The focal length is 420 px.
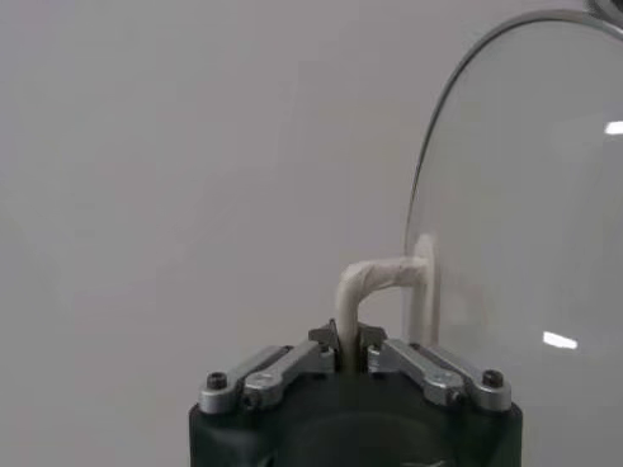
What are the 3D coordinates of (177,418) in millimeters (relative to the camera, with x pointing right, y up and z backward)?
(-176, -242, -547)

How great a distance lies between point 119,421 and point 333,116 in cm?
49.0

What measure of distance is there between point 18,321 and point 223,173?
360mm

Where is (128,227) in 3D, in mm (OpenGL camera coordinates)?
(-237, 7, -545)

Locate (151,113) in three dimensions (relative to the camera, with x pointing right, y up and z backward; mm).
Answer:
(-203, 152, -532)

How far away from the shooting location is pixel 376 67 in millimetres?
477

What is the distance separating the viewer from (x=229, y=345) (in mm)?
530

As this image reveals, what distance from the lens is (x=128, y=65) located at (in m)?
0.534

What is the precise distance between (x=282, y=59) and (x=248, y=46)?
0.151 ft

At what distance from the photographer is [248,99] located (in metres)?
0.508

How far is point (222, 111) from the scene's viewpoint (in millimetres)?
514

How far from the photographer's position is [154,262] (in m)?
0.541

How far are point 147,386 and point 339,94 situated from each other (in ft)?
1.464

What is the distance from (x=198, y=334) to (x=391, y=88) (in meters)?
0.382

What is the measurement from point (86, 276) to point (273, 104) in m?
0.335

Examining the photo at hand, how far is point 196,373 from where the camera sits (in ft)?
1.767

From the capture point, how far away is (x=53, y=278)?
568 millimetres

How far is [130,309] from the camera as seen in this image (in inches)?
21.71
